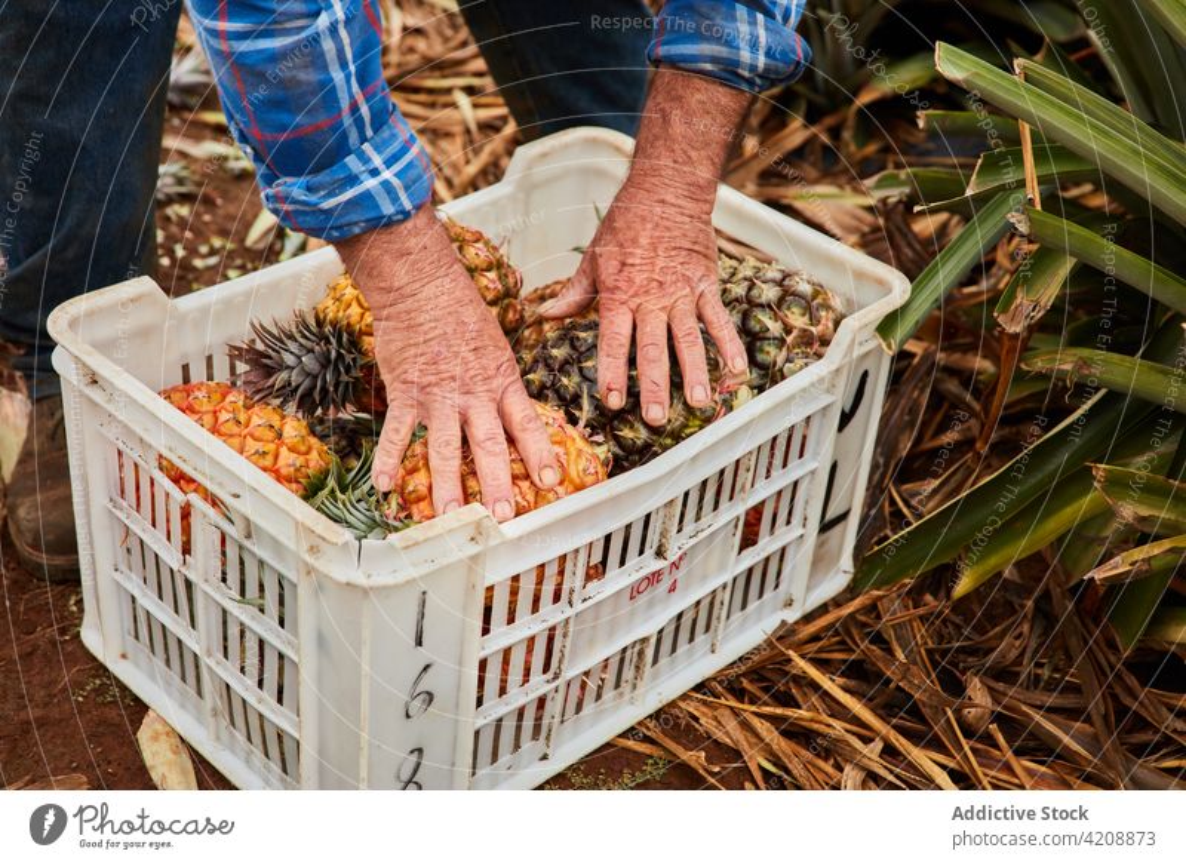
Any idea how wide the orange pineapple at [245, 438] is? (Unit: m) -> 0.12 m
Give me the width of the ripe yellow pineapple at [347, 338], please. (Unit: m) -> 0.10 m
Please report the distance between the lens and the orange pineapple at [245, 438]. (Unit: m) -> 1.54 m
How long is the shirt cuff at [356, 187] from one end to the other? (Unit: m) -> 0.11 m
